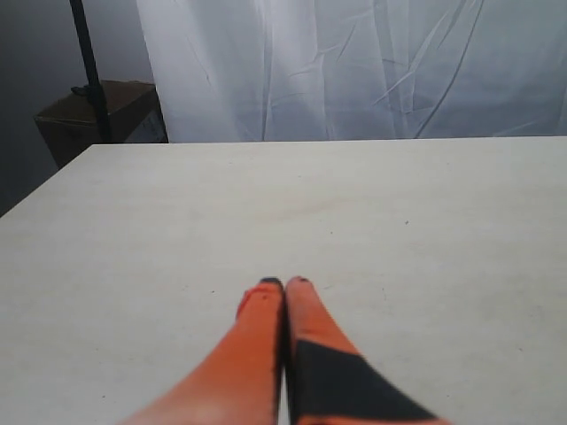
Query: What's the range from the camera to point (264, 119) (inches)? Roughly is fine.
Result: Approximately 32 in
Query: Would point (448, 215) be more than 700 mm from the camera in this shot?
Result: No
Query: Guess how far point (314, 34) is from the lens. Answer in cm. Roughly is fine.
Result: Approximately 75 cm
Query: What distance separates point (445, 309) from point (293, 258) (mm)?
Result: Approximately 148 mm
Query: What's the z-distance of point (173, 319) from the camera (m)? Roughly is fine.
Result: Approximately 0.38 m
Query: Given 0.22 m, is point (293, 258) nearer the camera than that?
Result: No
